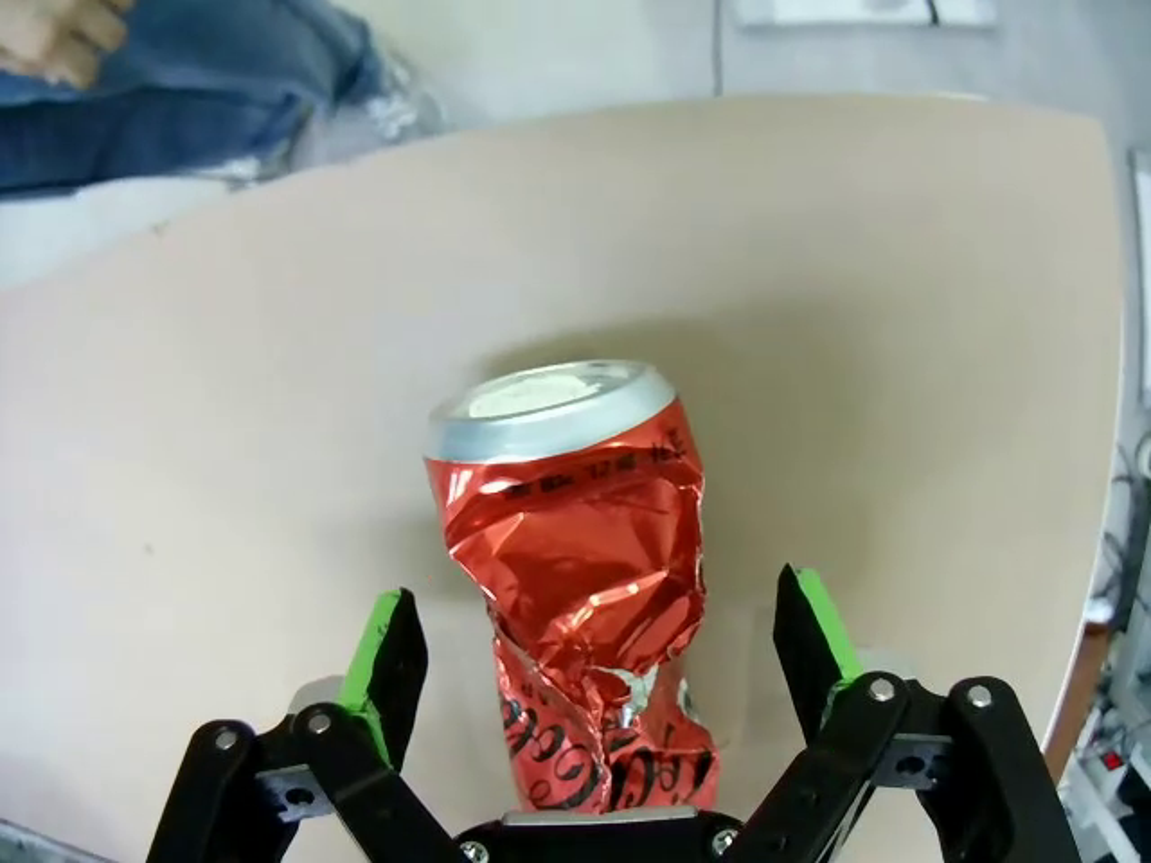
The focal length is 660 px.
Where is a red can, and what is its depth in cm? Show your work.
Position in the image: (565, 471)
Opposite edges: (482, 593), (701, 581)
Apparent span = sqrt((701 - 482)**2 + (593 - 581)**2) = 219 px
Physical span ~ 4.2 cm
Depth = focal length * physical span / apparent span = 660 * 4.2 / 219 = 12.7 cm
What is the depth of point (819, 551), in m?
0.16
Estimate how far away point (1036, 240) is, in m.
0.13
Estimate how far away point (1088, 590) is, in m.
0.16
